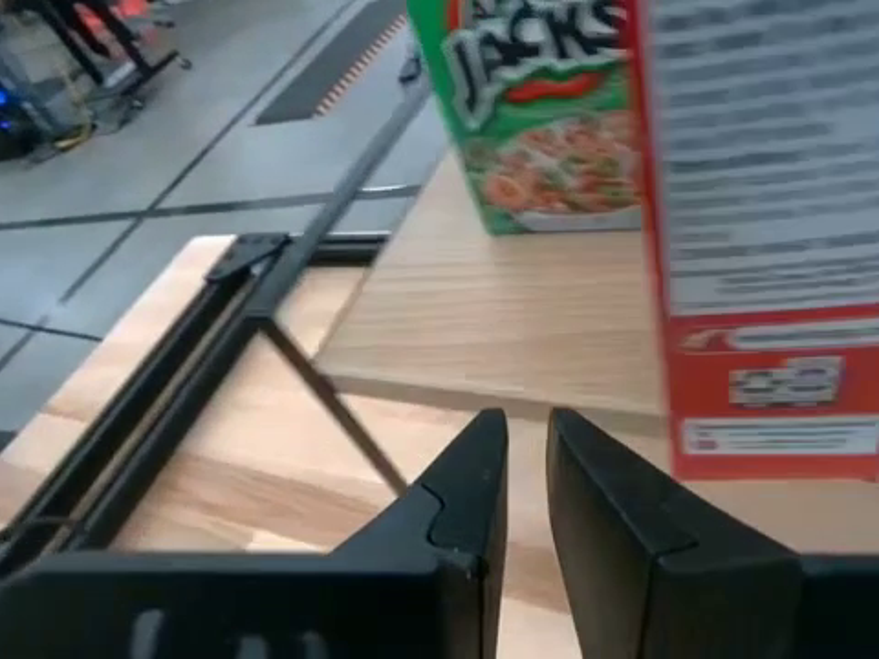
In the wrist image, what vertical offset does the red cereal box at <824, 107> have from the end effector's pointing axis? Up by 2.2 in
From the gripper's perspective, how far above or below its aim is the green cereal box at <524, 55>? Up by 2.8 in
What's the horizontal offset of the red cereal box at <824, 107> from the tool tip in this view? Right by 1.3 in
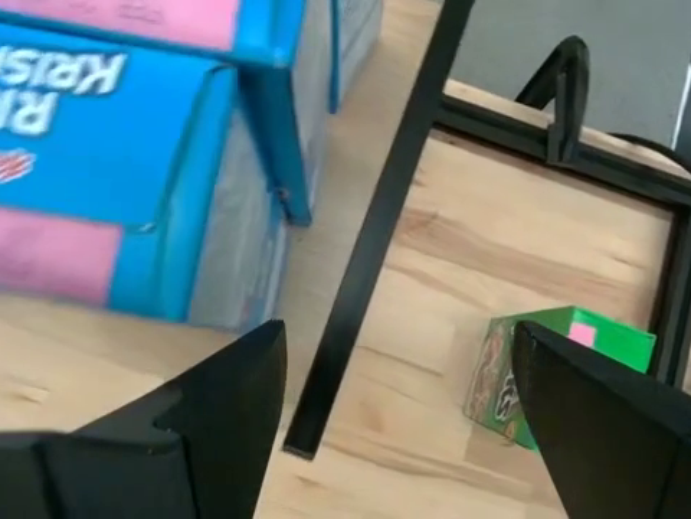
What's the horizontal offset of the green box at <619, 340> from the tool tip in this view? Right by 4.5 in
